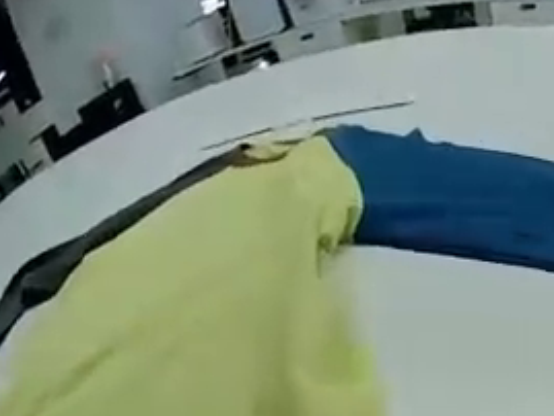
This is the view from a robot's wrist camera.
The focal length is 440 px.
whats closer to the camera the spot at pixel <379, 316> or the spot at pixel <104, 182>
The spot at pixel <379, 316>.
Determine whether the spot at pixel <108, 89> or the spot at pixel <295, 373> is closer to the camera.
The spot at pixel <295, 373>.
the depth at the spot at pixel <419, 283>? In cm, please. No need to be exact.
21 centimetres.
